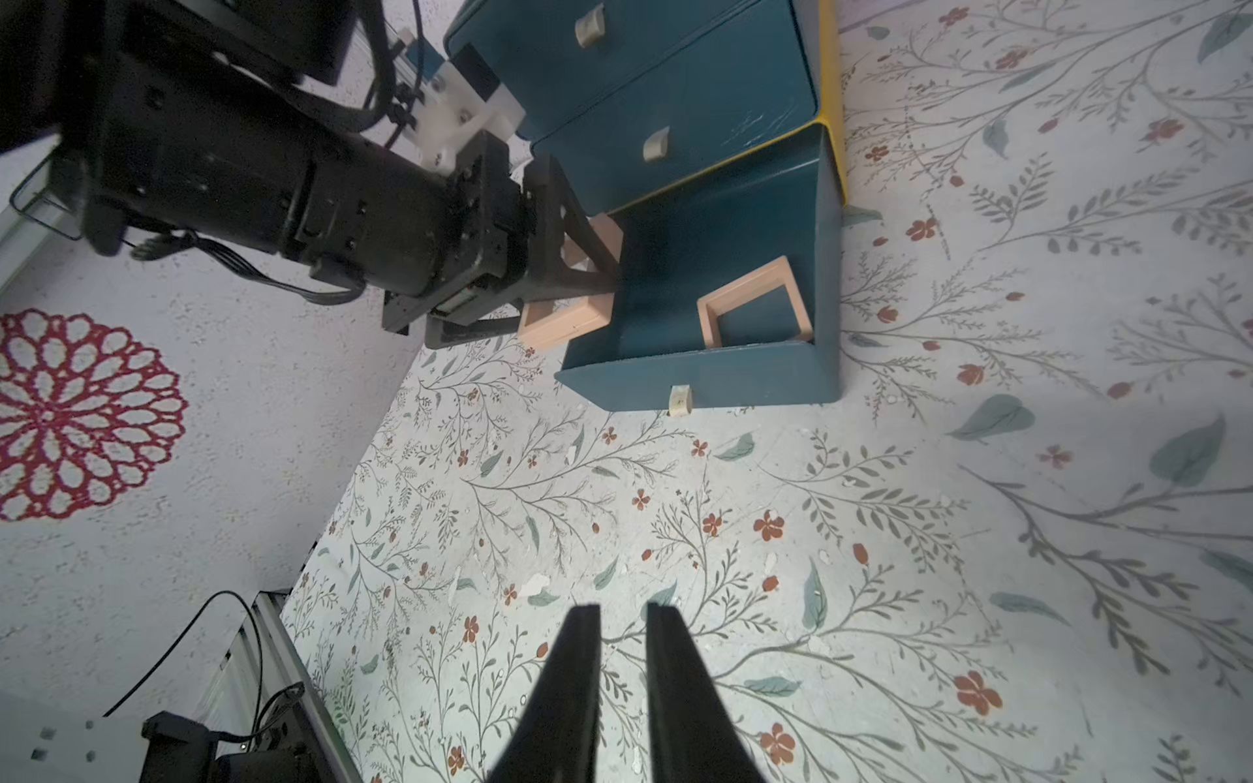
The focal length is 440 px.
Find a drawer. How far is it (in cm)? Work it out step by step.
Location: (728, 93)
Edge pixels: (656, 66), (713, 165)
Size in the image = √((713 − 656)² + (165 − 66)²) = 114 px
Real size ≈ 7.0 cm
Depth = focal length × real size / size in the image = 440 × 7.0 / 114 = 27.0 cm
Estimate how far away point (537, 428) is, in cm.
42.1
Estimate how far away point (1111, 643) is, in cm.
16.8
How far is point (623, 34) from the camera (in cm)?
24.0
